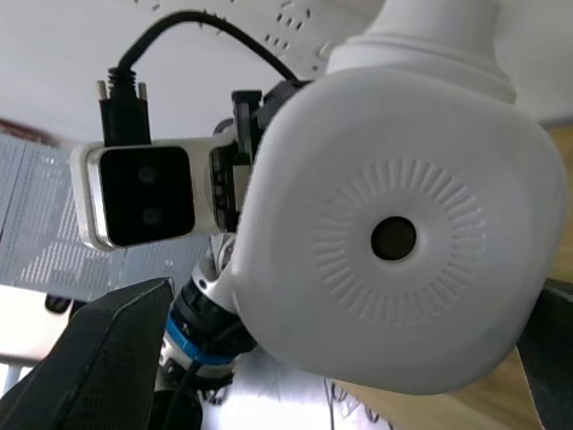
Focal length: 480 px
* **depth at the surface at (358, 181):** 0.077 m
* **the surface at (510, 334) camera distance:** 0.082 m
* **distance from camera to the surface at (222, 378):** 0.345 m
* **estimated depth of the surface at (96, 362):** 0.066 m
